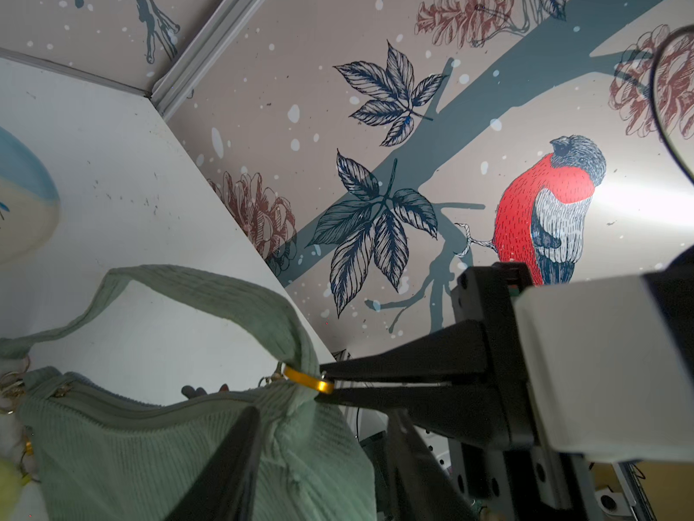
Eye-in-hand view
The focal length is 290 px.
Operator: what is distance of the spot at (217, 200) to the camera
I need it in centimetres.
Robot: About 63.3 centimetres.
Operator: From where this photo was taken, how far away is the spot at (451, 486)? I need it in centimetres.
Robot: About 6.8 centimetres.
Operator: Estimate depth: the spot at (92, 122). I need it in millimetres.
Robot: About 440 millimetres.
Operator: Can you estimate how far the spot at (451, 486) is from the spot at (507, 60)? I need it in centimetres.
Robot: About 68.6 centimetres.
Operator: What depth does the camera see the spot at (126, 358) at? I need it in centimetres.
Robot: About 31.2 centimetres.
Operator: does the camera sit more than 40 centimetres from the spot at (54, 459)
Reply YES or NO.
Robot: NO.
